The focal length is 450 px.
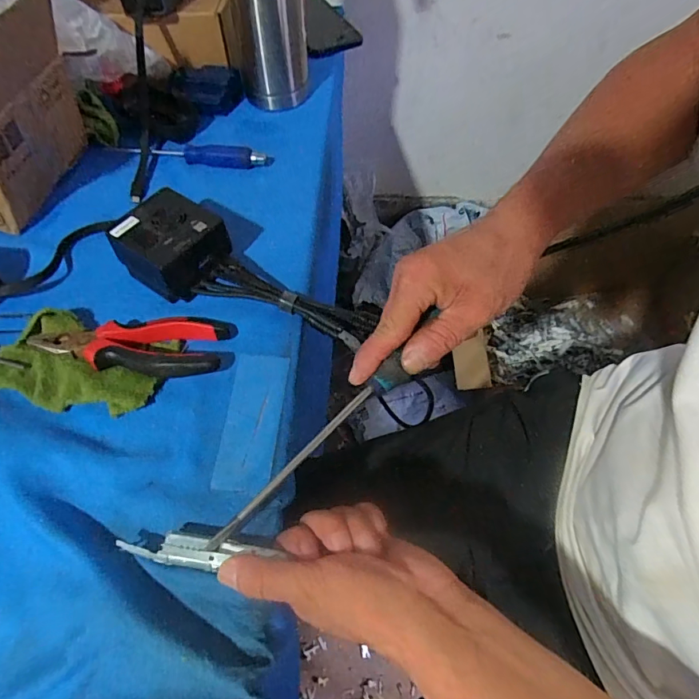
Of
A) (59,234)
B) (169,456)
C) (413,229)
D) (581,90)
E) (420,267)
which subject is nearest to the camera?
(420,267)

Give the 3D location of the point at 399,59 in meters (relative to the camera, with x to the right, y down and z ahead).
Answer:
(0.078, -0.472, 0.783)

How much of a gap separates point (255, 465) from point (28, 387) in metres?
0.196

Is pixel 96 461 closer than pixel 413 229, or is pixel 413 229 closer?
pixel 96 461

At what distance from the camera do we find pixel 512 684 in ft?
0.664

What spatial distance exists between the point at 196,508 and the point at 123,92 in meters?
0.496

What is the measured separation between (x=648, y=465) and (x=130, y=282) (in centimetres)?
44.1

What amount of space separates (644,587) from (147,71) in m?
0.688

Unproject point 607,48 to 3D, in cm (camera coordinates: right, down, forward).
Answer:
(39.9, -46.5, 76.7)

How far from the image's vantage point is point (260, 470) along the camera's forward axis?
0.306 meters

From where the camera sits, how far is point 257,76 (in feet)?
1.823

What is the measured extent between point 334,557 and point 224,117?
506mm

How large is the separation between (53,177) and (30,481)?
337 mm

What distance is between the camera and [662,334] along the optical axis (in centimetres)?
101.5

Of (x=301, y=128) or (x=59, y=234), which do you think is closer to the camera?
(x=59, y=234)

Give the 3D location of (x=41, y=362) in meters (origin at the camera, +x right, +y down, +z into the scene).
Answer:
(-0.249, 0.011, 0.346)

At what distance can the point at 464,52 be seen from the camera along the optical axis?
0.782 meters

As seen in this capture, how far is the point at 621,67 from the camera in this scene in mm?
356

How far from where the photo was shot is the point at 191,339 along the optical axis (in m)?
0.369

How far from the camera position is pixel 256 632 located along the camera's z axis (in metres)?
0.251

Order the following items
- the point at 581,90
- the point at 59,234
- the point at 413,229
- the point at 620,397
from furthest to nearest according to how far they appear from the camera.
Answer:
the point at 413,229 > the point at 581,90 > the point at 59,234 > the point at 620,397

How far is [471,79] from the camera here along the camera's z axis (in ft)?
2.663

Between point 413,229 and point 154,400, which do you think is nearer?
point 154,400
